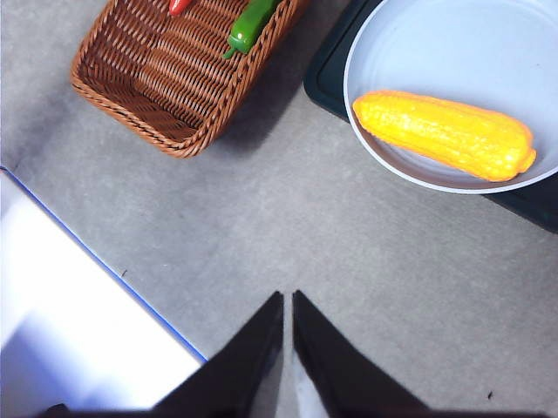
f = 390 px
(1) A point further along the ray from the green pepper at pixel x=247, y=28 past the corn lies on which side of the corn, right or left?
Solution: Right.
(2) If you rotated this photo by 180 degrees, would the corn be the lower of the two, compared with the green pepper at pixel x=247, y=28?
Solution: No.
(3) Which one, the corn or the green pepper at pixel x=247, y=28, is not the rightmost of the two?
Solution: The green pepper.
